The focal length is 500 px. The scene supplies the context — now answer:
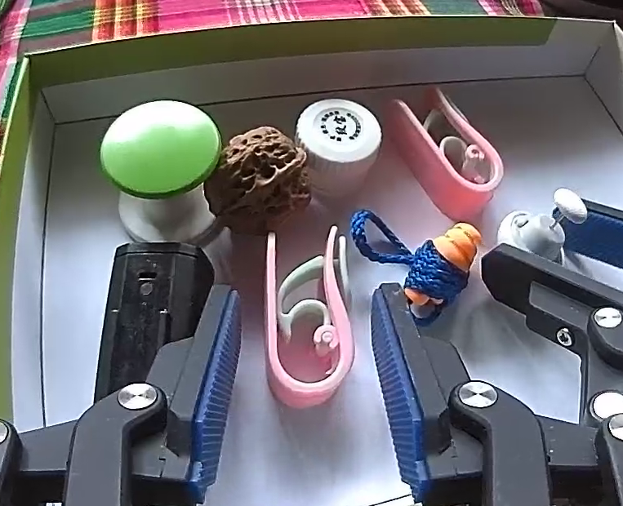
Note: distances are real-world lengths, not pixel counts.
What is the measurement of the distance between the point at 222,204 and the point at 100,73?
0.216 feet

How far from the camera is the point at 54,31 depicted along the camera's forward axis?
7.49 inches

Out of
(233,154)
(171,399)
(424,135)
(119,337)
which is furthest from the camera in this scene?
(424,135)

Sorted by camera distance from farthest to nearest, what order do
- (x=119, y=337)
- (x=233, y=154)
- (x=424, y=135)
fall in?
(x=424, y=135), (x=233, y=154), (x=119, y=337)

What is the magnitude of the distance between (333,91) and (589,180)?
10.9 cm

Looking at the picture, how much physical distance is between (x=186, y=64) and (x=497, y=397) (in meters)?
0.137

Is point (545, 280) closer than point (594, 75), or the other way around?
point (545, 280)

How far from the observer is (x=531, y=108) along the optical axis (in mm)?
192

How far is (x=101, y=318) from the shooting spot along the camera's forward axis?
13.6 centimetres

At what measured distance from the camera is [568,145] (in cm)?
18.5

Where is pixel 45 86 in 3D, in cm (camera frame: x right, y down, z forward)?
(-9.1, -5.4, 14.7)

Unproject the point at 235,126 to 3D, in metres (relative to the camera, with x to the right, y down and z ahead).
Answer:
(-0.027, -0.044, 0.172)

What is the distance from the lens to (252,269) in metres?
0.148

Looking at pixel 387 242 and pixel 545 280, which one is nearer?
pixel 545 280

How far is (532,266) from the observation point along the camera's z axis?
0.417ft

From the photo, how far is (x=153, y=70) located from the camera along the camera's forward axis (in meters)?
0.155

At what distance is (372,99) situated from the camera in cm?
18.3

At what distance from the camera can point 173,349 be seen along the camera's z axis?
9.9cm

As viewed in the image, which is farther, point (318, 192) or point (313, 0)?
point (313, 0)

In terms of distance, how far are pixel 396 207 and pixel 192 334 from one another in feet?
0.261

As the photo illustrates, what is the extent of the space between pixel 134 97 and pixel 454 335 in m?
0.132

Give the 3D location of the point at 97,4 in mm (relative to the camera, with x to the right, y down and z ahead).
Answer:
(-102, -114, 200)
